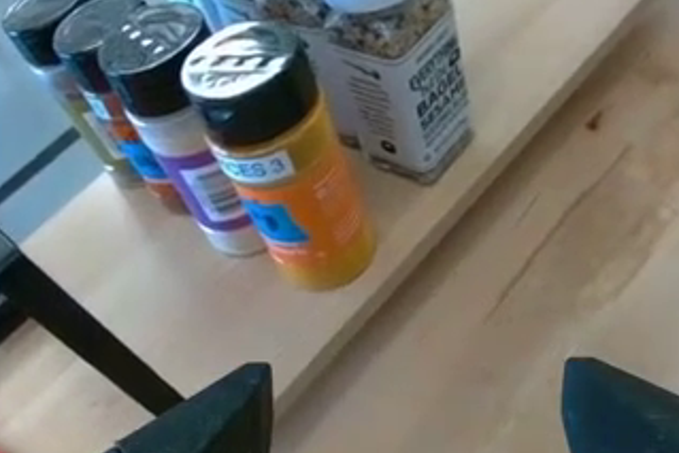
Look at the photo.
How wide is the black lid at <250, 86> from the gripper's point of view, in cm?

Approx. 4 cm.

